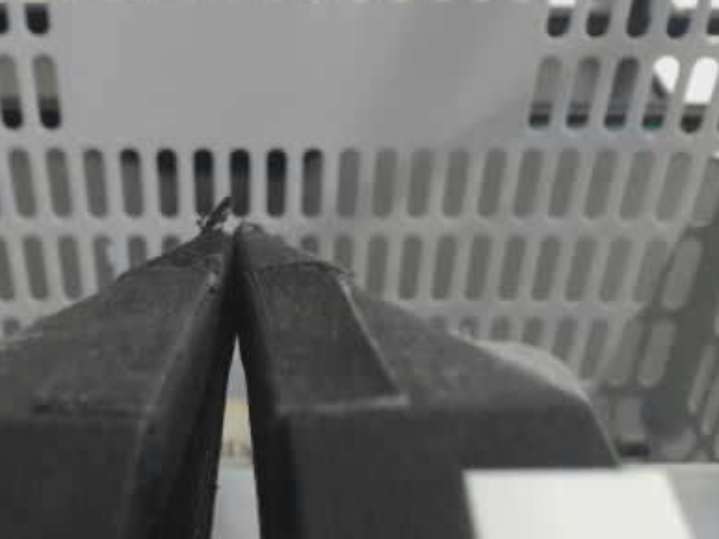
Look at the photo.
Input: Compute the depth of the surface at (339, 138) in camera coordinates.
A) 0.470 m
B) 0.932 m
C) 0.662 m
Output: A
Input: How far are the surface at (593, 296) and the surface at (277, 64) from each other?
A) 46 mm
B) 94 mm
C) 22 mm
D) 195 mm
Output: D
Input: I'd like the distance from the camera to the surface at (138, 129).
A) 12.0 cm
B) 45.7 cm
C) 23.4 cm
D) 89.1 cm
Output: B
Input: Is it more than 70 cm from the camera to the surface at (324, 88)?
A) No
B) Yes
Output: A
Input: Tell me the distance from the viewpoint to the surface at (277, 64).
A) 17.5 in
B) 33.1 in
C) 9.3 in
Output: A
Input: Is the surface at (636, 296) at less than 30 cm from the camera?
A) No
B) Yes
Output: A
